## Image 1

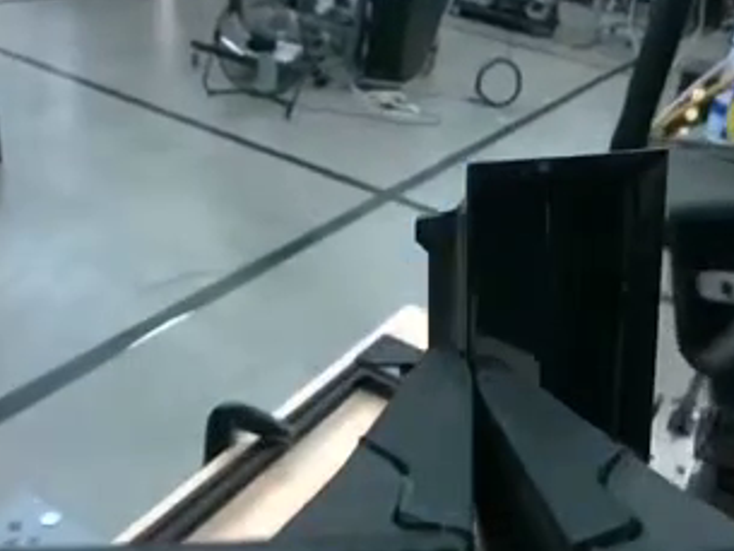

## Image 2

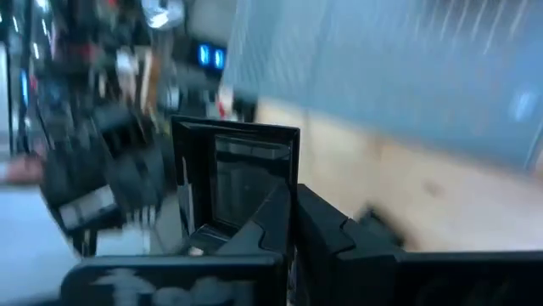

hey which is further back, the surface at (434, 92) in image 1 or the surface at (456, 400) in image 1 The surface at (434, 92) in image 1
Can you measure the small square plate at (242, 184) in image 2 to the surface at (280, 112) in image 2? 0.38 m
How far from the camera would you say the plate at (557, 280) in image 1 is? 0.12 m
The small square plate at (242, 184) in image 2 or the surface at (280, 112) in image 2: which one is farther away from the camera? The surface at (280, 112) in image 2
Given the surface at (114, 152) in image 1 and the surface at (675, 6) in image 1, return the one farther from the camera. The surface at (114, 152) in image 1
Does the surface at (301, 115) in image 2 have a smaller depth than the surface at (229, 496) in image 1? Yes
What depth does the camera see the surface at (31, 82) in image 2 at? 2.90 m
